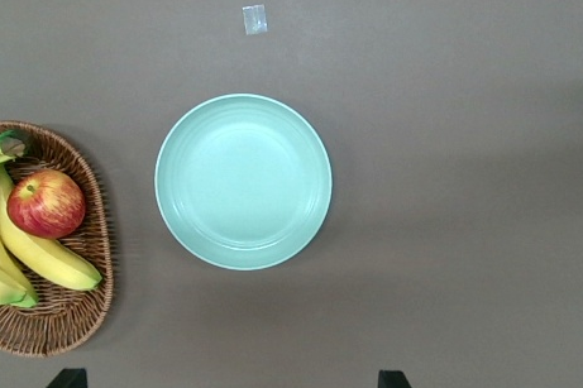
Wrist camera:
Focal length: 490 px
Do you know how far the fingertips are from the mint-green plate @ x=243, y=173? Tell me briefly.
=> The mint-green plate @ x=243, y=173 is 40.9 centimetres away.
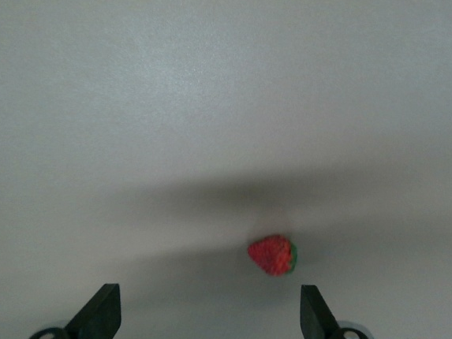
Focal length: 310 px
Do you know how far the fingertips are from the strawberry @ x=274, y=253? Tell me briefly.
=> The strawberry @ x=274, y=253 is 8.3 centimetres away.
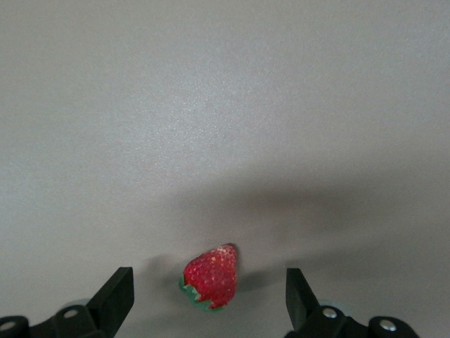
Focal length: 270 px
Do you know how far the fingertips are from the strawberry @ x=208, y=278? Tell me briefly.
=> The strawberry @ x=208, y=278 is 2.4 centimetres away.
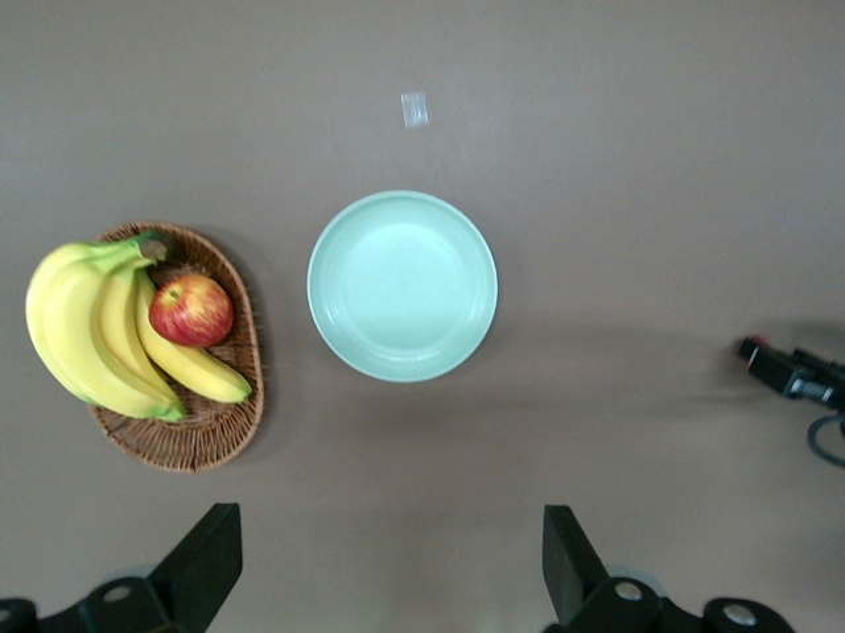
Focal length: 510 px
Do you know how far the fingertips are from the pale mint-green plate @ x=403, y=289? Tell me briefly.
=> The pale mint-green plate @ x=403, y=289 is 39.8 centimetres away.
